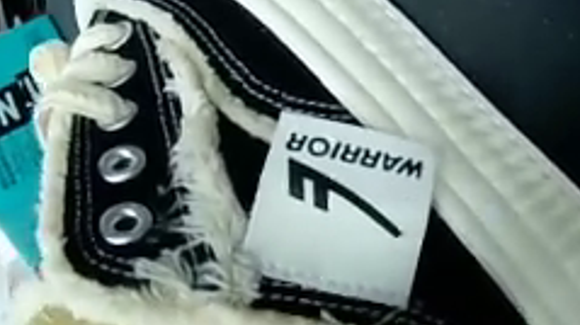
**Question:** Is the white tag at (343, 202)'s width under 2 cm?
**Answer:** No

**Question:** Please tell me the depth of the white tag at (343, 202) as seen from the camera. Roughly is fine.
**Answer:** 0.11 m

